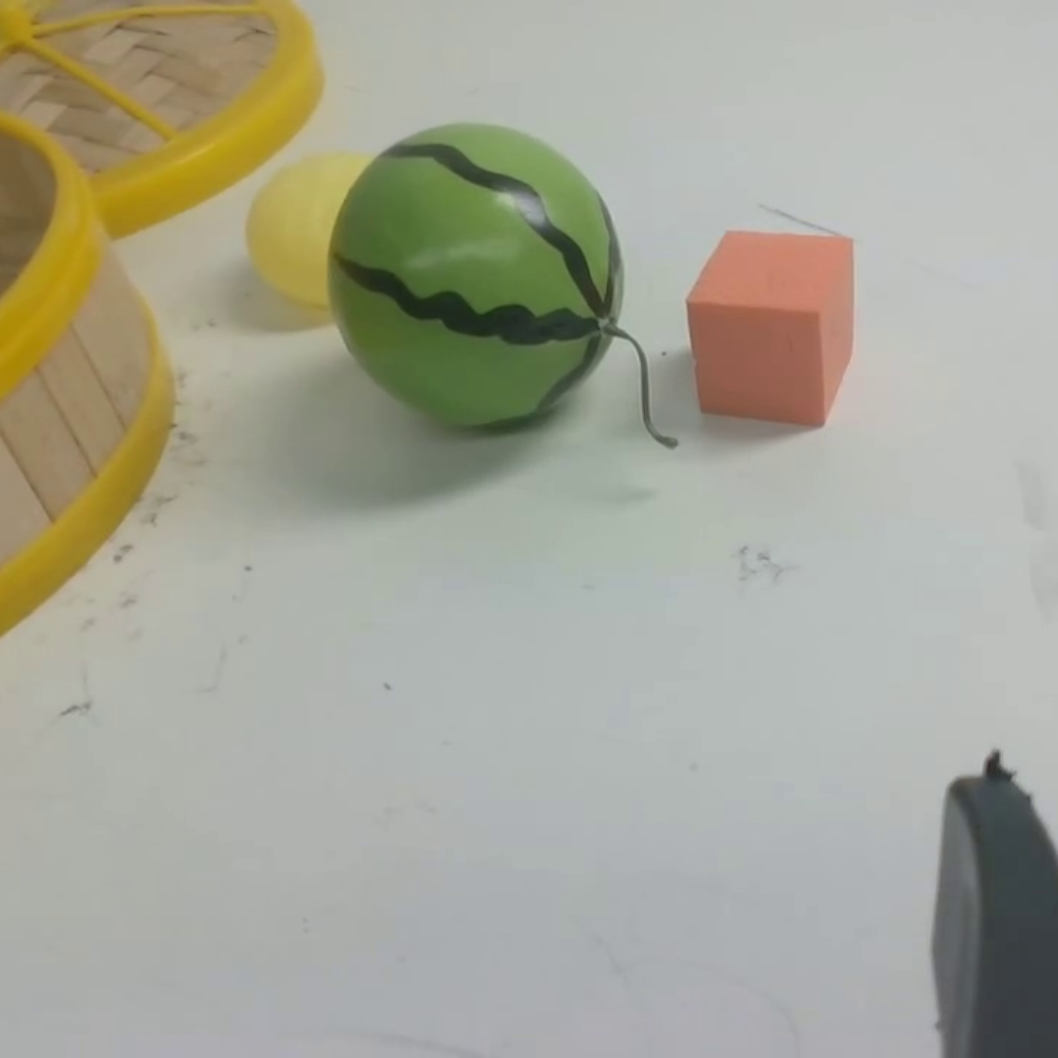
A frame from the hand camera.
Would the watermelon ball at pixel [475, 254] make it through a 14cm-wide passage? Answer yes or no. Yes.
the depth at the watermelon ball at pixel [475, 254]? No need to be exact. 32cm.
